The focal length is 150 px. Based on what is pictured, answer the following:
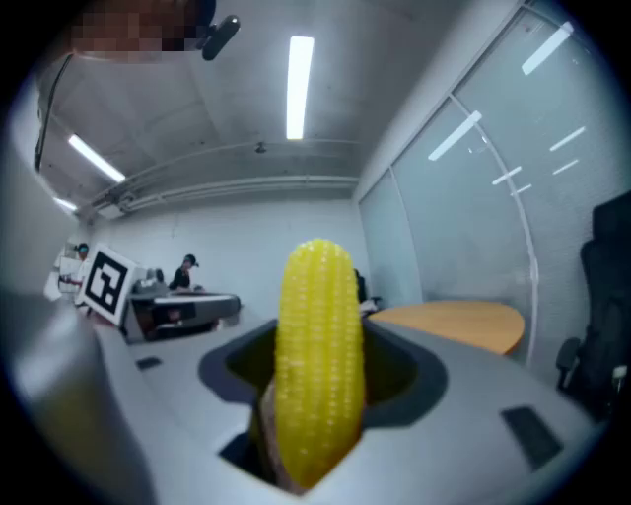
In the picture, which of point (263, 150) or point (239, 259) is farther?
point (239, 259)

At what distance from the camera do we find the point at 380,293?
7.418 ft

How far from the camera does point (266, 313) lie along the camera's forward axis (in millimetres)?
2367

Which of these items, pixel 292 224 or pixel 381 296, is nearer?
pixel 381 296

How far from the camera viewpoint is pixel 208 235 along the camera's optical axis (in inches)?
97.97

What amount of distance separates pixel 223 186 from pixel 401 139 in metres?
2.731

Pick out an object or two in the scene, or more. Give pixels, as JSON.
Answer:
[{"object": "corn cob", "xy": [318, 345]}]

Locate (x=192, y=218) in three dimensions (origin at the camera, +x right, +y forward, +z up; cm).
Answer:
(-259.6, 249.9, 60.1)

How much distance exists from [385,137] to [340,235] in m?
1.747

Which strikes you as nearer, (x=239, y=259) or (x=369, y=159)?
(x=369, y=159)

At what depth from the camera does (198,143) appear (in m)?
2.000

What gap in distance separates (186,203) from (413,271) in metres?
4.260

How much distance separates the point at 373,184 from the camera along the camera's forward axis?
2123 millimetres

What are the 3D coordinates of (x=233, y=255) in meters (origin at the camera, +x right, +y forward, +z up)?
(-1.553, 2.483, -0.153)

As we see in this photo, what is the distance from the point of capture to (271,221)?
2.678 m

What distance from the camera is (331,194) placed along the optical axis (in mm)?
2917

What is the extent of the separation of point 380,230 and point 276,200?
6.461 ft

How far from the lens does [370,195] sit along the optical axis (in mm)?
2286
